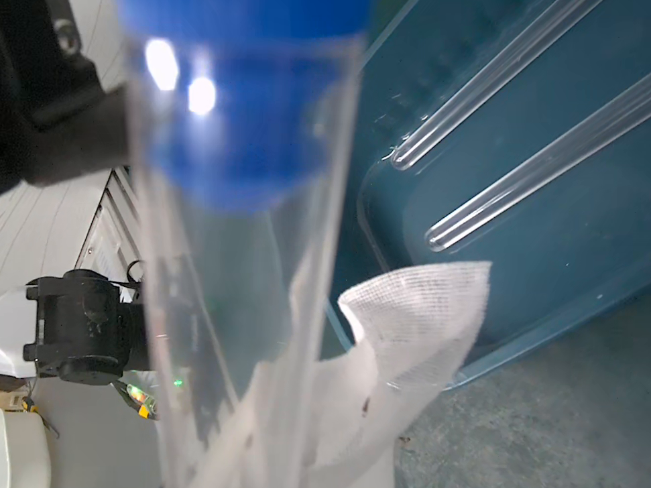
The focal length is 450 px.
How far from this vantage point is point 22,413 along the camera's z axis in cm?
64.4

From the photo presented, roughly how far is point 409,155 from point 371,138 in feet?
0.089

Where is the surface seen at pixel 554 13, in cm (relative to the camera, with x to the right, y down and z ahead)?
(11.7, -11.5, 27.5)

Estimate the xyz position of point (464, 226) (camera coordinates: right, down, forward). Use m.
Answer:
(0.076, -0.009, 0.288)

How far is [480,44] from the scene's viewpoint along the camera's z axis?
285 millimetres

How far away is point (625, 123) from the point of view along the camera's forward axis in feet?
0.824

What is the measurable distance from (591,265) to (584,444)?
76mm

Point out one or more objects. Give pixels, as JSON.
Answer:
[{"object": "held tube", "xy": [243, 261]}]

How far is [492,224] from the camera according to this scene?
0.279 m

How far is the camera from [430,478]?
10.91 inches

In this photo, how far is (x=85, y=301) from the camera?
333 mm

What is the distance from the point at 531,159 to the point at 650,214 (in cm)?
5.6

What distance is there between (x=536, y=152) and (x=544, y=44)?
0.182ft

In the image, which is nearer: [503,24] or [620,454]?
[620,454]

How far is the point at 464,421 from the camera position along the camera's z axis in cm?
27.2

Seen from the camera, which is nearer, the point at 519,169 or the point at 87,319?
the point at 519,169

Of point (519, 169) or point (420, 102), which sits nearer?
point (519, 169)

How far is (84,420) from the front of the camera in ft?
1.827
